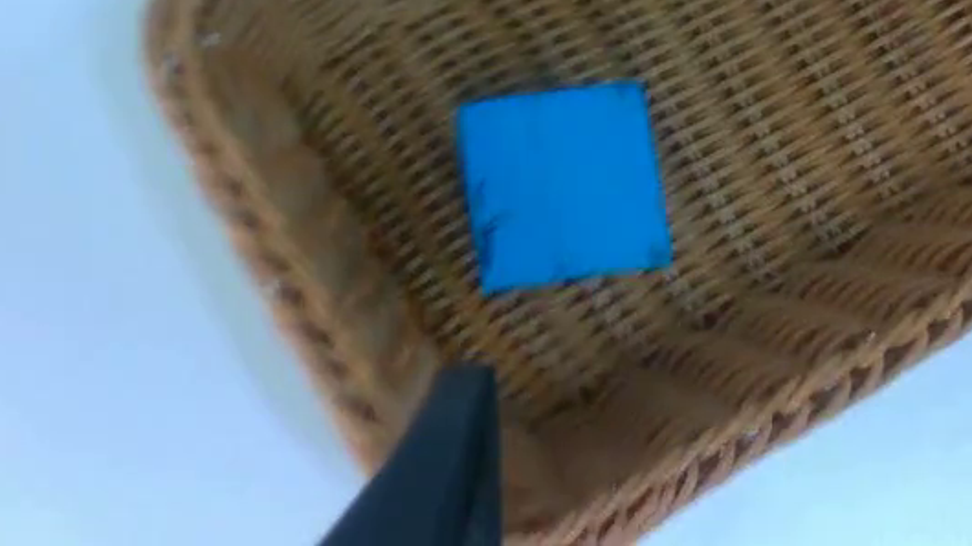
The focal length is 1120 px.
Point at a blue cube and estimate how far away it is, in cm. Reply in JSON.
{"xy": [565, 206], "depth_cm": 28.7}
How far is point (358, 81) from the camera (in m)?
0.343
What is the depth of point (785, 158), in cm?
35.2
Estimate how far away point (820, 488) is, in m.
0.351
